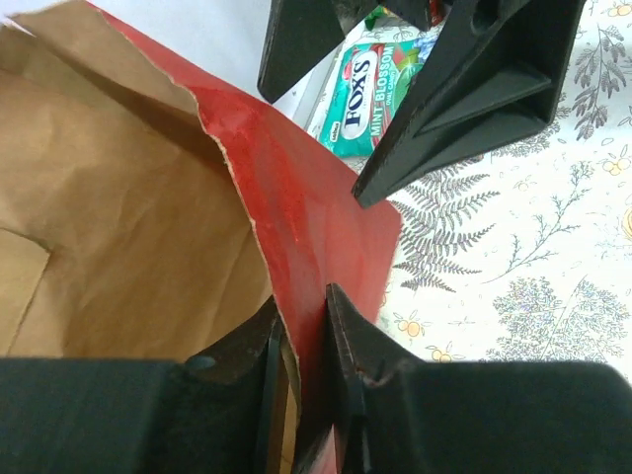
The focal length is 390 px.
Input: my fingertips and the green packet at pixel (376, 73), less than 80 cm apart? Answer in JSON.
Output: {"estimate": true}
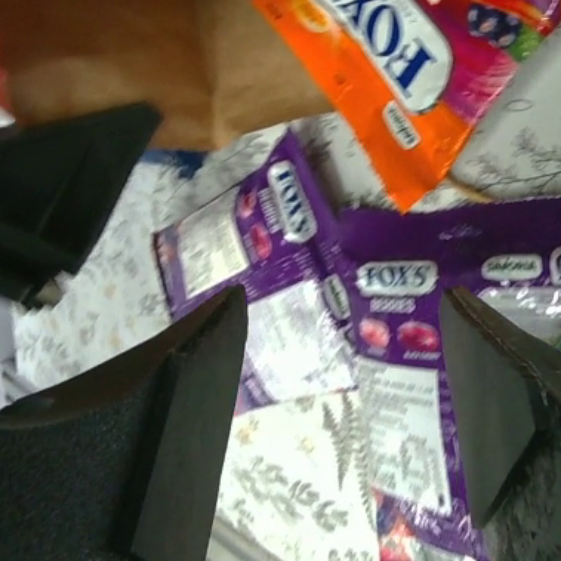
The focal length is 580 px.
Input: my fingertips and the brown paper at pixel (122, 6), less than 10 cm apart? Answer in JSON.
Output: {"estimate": false}
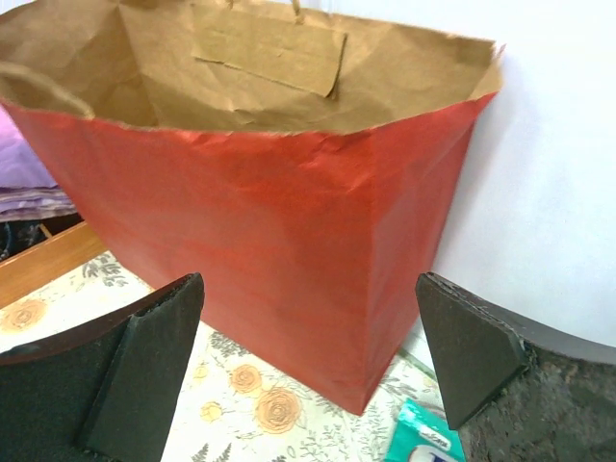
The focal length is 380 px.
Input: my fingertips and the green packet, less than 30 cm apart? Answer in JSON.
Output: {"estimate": true}
